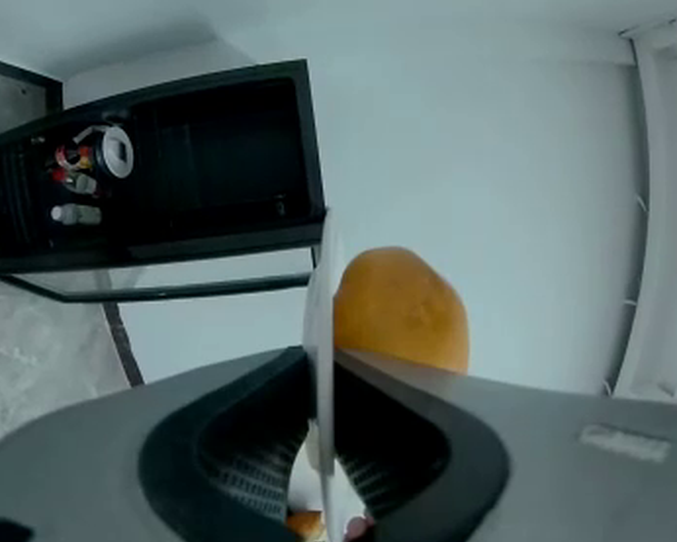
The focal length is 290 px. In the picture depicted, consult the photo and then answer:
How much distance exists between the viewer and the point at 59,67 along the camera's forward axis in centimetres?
58.9

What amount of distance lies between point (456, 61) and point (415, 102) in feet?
0.747

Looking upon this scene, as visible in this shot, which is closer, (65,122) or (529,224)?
(65,122)

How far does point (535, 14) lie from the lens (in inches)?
28.41

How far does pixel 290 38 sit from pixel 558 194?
4.045 feet

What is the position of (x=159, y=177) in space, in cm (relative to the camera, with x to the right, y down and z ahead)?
(-55.6, -27.7, 78.0)

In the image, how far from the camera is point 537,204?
3.613ft

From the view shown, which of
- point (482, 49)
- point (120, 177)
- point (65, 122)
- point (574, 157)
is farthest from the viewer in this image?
point (574, 157)

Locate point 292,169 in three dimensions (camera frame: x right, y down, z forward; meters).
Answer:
(-0.134, -0.300, 0.827)

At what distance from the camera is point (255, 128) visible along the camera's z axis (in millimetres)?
766

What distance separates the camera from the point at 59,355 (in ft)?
2.760

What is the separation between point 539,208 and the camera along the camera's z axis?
1.109 metres

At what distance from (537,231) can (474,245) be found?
0.311 meters

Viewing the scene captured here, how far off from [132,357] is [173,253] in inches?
38.68

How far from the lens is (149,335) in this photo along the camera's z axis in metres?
1.128

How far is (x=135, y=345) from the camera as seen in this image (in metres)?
1.140

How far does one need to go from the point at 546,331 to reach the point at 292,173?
1.408 metres

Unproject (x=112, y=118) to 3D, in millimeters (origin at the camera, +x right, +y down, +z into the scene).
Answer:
(-588, -378, 564)

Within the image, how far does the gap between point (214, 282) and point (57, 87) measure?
989 mm

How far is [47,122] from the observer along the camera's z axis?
1.549 ft

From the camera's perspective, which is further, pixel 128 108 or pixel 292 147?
pixel 292 147

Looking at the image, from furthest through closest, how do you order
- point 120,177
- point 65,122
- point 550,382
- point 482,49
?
point 550,382, point 482,49, point 120,177, point 65,122

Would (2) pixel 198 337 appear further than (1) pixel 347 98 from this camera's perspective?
Yes
